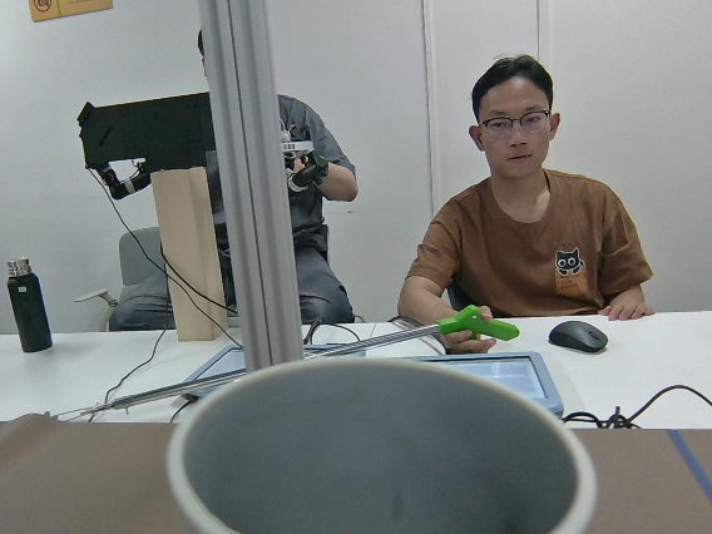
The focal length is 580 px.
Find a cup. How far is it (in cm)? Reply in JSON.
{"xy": [350, 475], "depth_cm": 15.9}
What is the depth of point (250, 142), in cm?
57.0
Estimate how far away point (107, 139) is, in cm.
129.1
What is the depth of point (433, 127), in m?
2.35
